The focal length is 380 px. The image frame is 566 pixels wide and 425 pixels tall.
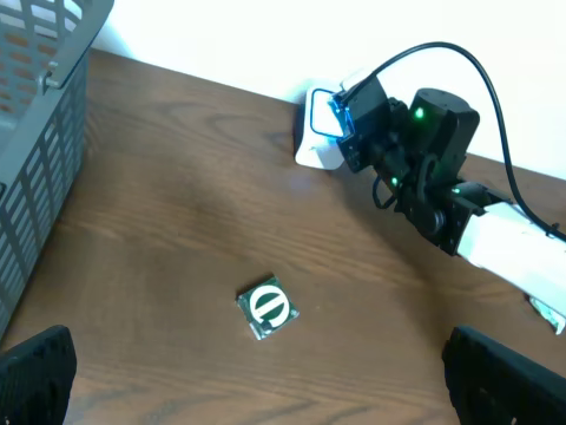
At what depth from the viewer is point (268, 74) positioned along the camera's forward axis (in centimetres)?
70.9

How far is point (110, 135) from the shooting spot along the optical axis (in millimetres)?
587

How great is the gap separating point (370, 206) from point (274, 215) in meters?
0.191

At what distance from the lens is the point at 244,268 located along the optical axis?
56.0cm

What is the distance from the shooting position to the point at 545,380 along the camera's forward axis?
0.228 feet

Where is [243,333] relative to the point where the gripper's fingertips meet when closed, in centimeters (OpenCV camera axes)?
(-4.7, 12.9, 42.0)

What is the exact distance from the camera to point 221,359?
48.8 cm

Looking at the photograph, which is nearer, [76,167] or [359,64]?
[76,167]

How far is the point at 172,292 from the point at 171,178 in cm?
18.1

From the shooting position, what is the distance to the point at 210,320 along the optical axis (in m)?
0.507

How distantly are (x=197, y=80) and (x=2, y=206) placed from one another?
50.1 cm

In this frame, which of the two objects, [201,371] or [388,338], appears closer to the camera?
[201,371]

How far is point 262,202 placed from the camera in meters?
0.626

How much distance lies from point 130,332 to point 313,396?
25.2 centimetres

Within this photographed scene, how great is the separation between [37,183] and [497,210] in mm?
439

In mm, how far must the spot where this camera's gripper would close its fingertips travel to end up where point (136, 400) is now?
419

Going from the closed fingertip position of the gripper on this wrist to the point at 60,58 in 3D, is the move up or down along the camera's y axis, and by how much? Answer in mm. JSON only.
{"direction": "up", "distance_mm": 155}

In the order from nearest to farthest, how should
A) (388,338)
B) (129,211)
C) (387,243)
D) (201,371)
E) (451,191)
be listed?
(451,191) < (201,371) < (129,211) < (388,338) < (387,243)

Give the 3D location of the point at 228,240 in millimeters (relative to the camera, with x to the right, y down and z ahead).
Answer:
(-84, 42, 572)

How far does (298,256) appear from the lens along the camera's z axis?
60.2cm

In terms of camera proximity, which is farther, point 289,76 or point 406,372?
point 289,76

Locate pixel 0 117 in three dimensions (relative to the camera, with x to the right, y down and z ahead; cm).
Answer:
(-41.3, -13.9, 52.6)

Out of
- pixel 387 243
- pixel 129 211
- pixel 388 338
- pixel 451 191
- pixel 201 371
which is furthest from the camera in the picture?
pixel 387 243

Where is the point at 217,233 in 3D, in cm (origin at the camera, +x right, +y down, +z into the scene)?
(-10.0, 3.1, 57.1)

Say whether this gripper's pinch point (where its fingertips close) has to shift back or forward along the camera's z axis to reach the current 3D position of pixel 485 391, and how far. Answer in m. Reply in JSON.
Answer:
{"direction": "back", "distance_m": 0.017}

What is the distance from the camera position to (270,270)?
57.2 centimetres
